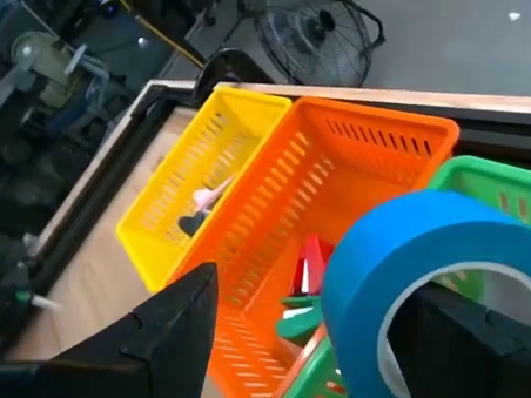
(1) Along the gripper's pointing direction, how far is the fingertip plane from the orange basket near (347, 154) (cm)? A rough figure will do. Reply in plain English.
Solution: The orange basket near (347, 154) lies ahead of the gripper tips, along the gripper axis, by 15 cm.
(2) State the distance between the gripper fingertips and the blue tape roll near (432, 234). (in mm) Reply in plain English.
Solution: The separation between the fingertips and the blue tape roll near (432, 234) measures 40 mm.
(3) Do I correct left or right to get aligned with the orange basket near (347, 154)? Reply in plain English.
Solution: To bring the tool in line with the orange basket near (347, 154), nudge it right.
